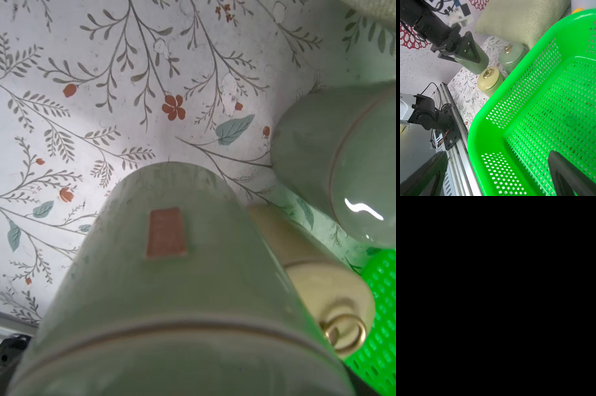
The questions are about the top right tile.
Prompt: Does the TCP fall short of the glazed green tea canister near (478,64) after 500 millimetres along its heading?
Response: No.

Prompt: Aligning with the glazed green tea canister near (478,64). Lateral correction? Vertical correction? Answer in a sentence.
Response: You point straight at the glazed green tea canister near (478,64) after moving 60 millimetres to the left and 21 millimetres up.

